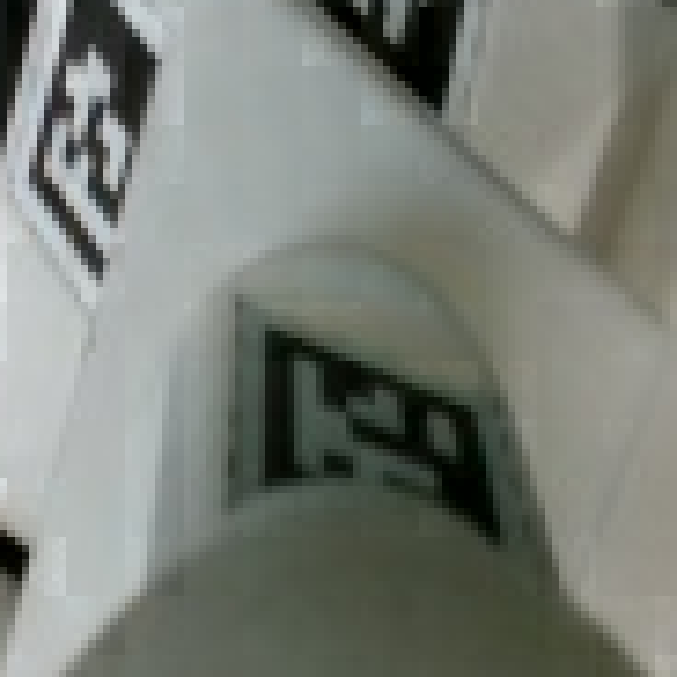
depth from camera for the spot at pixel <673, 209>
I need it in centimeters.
16.8 centimeters
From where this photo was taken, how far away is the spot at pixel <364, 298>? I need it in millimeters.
116 millimeters
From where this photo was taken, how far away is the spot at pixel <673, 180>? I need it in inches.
6.7 inches
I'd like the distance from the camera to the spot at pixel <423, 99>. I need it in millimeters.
160 millimeters
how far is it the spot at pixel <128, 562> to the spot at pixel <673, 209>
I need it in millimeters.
85 millimeters
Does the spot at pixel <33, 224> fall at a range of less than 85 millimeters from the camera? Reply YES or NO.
NO
